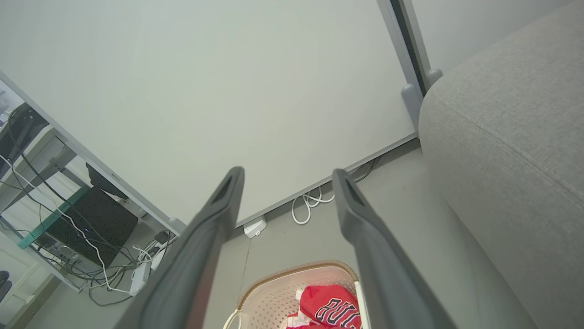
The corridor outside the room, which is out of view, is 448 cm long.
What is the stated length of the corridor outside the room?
It is 448 cm.
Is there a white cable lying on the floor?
Yes, a white cable is lying on the floor.
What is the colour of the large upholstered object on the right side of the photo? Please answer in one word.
Grey
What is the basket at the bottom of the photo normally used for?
It is normally used for holding and carrying items.
Which of the clothing at (333, 306) and the basket at (297, 271) is at the front, depth-wise?
the clothing
